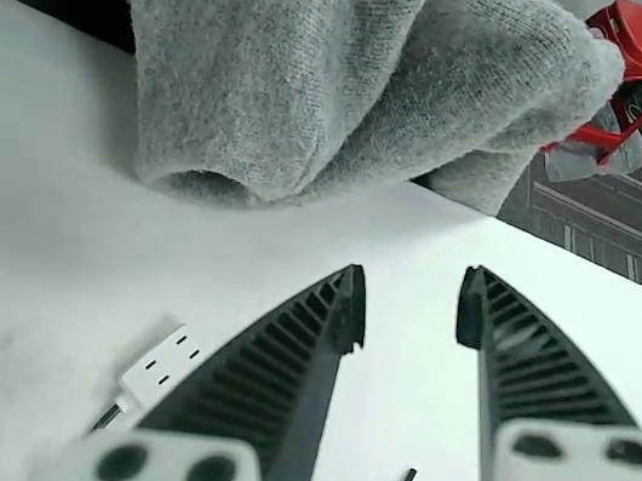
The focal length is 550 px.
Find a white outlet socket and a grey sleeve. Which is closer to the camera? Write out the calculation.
White outlet socket: at (156, 362), depth ≈ 35.3 cm
Grey sleeve: at (328, 63), depth ≈ 26.4 cm
Comparison: 26.4 < 35.3
Closer to the camera: grey sleeve
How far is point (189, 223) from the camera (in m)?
0.412
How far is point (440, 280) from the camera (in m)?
0.469
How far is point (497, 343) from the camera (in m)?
0.102
